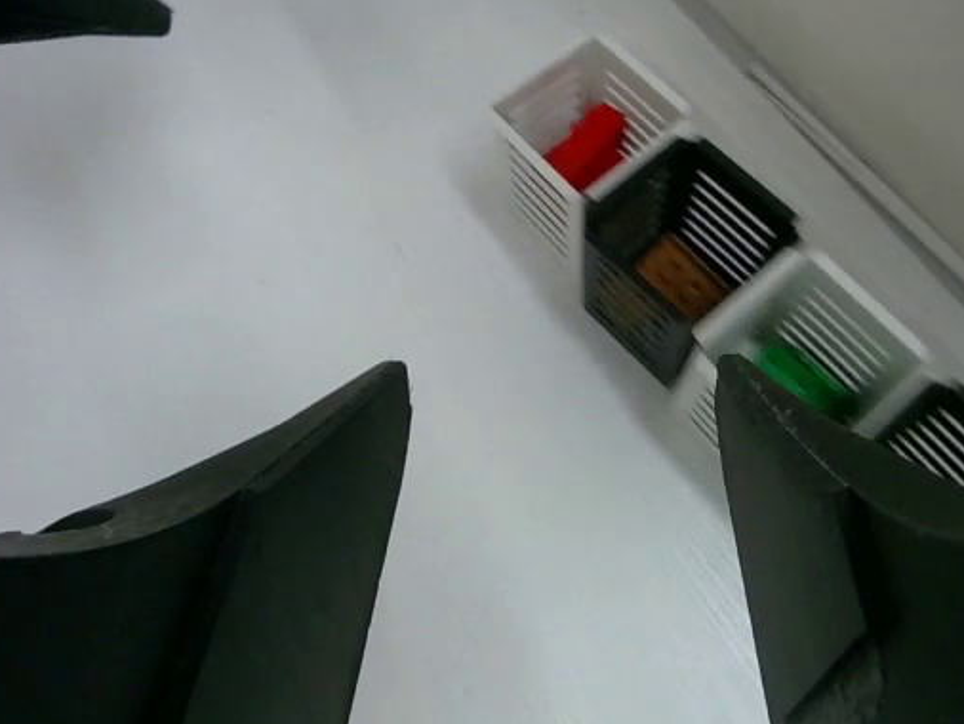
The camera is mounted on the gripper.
**Question:** with the black bin near (688, 195) as reference, is the white bin near (599, 73) up or down in the image
**Answer:** Up.

**Question:** With the gripper held still, toward which side of the image should the black bin near (688, 195) be moved to come in line with it?
**Answer:** Left.

**Question:** Would the gripper's fingertips be short of the black bin near (688, 195) after a 0.5 metres push forward?
**Answer:** No.

**Question:** The white bin near (599, 73) stays still: does the gripper need to go right to line up with it?
**Answer:** Yes.

